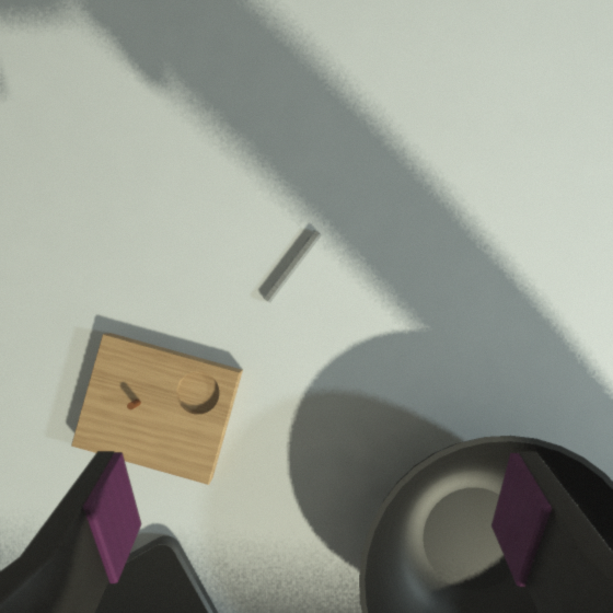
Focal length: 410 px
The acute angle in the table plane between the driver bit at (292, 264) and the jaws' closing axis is 52 deg.
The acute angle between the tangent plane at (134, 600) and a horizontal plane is 0 deg.
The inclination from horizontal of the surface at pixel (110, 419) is 0 deg.
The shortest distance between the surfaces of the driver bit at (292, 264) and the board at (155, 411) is 0.05 m.
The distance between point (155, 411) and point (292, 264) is 0.12 m.
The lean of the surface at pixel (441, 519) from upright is 90 deg.
